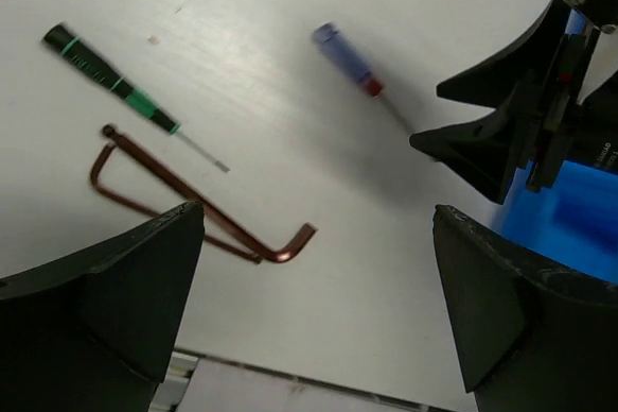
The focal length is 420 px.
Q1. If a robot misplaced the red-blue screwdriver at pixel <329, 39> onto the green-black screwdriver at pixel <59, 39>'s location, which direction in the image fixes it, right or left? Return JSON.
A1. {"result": "right"}

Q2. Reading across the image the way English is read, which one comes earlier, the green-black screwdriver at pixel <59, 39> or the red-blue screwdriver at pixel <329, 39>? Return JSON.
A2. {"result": "the green-black screwdriver"}

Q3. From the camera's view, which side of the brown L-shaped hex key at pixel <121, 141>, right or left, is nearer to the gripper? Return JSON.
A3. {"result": "right"}

